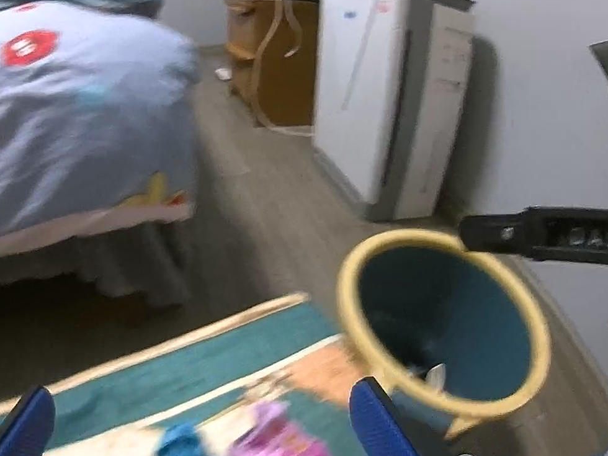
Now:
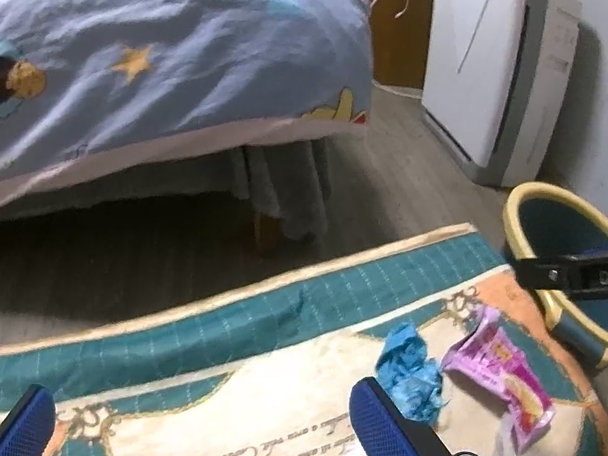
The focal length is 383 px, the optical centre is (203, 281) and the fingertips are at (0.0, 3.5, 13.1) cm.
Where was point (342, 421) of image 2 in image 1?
out of view
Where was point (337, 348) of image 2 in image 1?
[124, 442]
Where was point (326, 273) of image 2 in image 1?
[124, 368]
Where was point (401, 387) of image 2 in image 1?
out of view
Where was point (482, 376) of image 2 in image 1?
out of view
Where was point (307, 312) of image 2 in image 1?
[102, 408]
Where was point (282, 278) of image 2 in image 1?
[83, 376]
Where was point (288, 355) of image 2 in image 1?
[81, 448]
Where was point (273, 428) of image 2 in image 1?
out of view
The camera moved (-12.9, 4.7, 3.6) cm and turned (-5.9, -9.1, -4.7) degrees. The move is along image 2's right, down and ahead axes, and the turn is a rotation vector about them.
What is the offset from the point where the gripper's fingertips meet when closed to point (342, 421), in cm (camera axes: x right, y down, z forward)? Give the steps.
In image 1: out of view, so can't triangulate
Estimated depth ≈ 24.0 cm
Right of the camera ≈ 9.6 cm
Down from the camera ≈ 9.7 cm
Offset = (right, down, depth) - fingertips = (9.6, 9.7, 24.0) - (0.0, 3.5, 13.1) = (9.6, 6.2, 10.9) cm
Is that point where the fingertips would close? no
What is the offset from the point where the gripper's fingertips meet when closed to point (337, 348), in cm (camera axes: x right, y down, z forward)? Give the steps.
In image 1: (124, 442)
Lens distortion: too large to triangulate
Estimated depth ≈ 27.7 cm
Right of the camera ≈ 10.2 cm
Down from the camera ≈ 5.2 cm
Offset = (right, down, depth) - fingertips = (10.2, 5.2, 27.7) - (0.0, 3.5, 13.1) = (10.2, 1.7, 14.6) cm
Is that point where the fingertips would close? no
